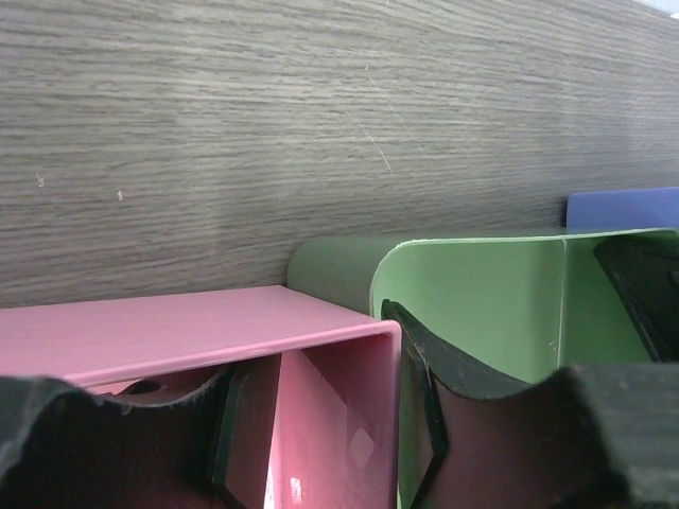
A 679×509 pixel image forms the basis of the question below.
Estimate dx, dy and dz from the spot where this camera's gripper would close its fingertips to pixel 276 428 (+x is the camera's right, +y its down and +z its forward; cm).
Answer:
(-2.0, 4.5, 0.4)

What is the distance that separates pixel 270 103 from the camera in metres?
0.152

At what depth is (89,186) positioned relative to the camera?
125 millimetres

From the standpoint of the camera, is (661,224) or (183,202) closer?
(183,202)

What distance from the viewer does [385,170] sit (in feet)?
0.585

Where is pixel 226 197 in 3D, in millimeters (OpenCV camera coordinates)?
(-40, -21, 146)

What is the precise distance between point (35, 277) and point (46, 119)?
4.6 centimetres

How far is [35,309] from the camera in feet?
0.381

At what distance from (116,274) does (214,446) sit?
0.085 m

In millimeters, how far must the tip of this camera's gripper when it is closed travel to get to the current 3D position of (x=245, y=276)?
33

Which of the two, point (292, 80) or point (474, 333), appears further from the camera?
point (474, 333)

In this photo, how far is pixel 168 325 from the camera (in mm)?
101

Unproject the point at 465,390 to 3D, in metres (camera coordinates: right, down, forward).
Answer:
(0.020, 0.022, 0.068)

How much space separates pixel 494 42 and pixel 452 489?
0.208 meters

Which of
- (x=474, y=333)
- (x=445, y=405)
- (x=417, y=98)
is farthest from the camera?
(x=474, y=333)

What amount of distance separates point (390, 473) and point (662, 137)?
1.069 ft

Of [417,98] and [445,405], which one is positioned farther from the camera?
[417,98]

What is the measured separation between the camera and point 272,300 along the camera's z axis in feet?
0.425

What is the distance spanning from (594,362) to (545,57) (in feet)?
0.559

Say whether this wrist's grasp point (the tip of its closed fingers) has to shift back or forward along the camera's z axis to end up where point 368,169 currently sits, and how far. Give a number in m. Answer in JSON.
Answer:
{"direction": "forward", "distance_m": 0.025}

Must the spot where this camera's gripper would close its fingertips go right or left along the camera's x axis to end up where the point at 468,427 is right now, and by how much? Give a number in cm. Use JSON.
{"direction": "right", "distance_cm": 2.0}

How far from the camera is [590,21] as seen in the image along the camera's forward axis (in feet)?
0.799

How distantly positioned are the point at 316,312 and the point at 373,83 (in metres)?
0.108

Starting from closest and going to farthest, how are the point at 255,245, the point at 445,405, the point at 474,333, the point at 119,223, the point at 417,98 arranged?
the point at 445,405
the point at 119,223
the point at 255,245
the point at 417,98
the point at 474,333

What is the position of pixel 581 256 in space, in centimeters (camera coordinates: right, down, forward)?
(13.4, 0.0, 23.0)

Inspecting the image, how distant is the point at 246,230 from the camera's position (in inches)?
5.92

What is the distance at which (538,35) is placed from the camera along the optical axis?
222 millimetres
